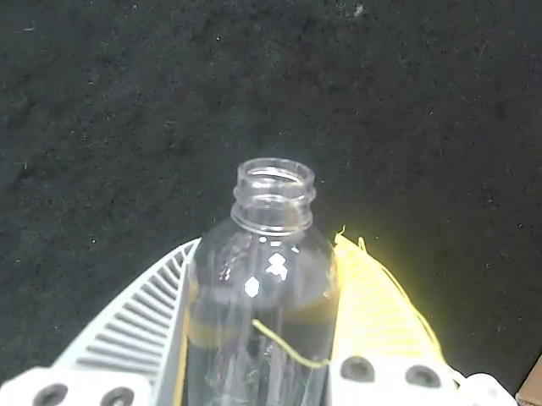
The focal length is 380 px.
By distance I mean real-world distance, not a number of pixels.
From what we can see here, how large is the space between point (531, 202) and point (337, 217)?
0.402 feet

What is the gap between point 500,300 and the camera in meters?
0.212

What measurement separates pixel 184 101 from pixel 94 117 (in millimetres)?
45

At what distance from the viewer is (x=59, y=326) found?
0.170 m

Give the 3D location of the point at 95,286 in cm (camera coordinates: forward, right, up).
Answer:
(17.6, -7.5, -4.0)

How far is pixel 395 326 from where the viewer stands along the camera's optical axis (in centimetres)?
9.3

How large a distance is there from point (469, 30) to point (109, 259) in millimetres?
252

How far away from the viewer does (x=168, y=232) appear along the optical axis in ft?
0.612

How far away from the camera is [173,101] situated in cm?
19.9

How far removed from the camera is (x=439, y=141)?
0.225 metres

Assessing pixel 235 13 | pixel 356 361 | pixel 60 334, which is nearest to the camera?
pixel 356 361

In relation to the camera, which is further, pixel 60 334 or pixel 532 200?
pixel 532 200

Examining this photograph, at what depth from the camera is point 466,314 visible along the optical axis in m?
0.207

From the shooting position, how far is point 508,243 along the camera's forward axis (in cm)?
22.1

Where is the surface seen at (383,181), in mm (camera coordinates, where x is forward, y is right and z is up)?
(213, 68, 9)

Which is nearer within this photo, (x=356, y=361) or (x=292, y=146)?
(x=356, y=361)

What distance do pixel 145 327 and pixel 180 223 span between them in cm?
9.9
